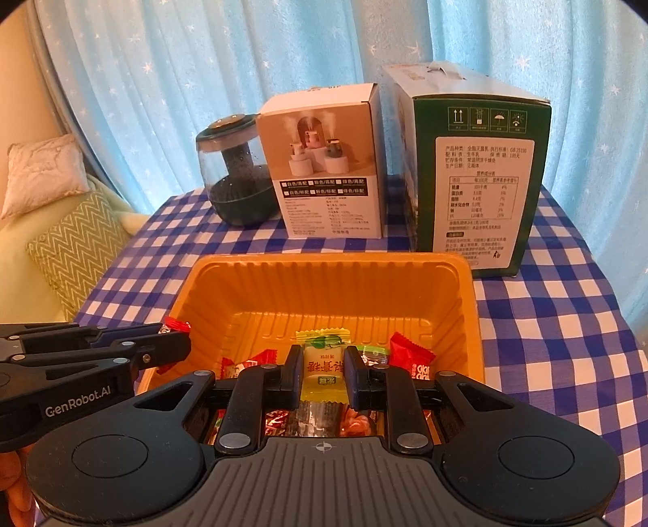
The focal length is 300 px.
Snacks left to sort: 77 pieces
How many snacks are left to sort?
There are 77 pieces left to sort.
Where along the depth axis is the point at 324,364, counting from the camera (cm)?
13.6
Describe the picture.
A black robot gripper reaches over an orange plastic tray of wrapped snacks on a blue and white checked tablecloth, with two boxes and a clear-sided container behind it and a light blue curtain in the background.
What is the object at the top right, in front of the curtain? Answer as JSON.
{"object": "green and white cardboard box"}
